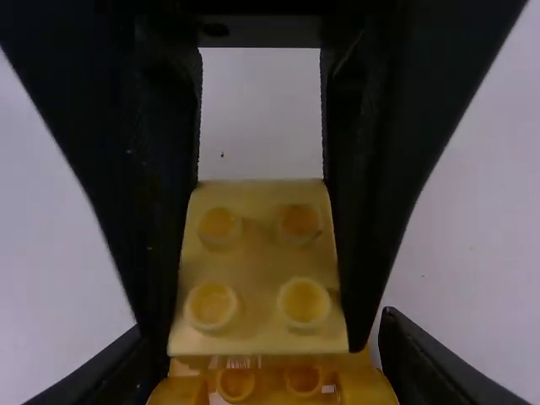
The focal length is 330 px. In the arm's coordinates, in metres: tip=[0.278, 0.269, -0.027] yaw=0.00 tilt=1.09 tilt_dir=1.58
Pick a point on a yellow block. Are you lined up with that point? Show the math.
Yellow block: at (259, 245)
Spot straight below the gripper: (273, 327)
Offset right in the picture ≈ -0.002 m
Offset up in the picture ≈ 0.010 m
Picture right, in the arm's axes = (cos(yaw), sin(yaw)) = (cos(0.00), sin(0.00)) = (1.000, 0.000)
Picture up, in the arm's axes = (-sin(yaw), cos(yaw)) = (0.000, 1.000)
Move = offset right × picture right + offset up × picture up = -0.002 × (1.000, 0.000) + 0.010 × (0.000, 1.000) = (-0.002, 0.010) m
New position = tip + move = (0.278, 0.269) + (-0.002, 0.010) = (0.276, 0.279) m
Distance to move = √((-0.002)² + 0.010²) = 0.010 m
Lined up (within 0.02 m)? 0.010 < 0.02, so yes
